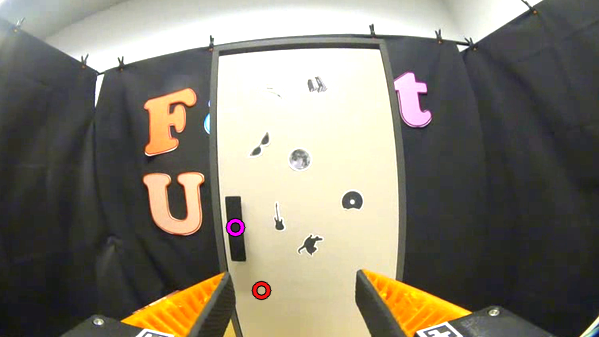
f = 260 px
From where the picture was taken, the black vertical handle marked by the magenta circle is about 47.6cm away.
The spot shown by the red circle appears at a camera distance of 48.9cm.
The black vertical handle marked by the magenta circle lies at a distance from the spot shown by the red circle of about 17.1cm.
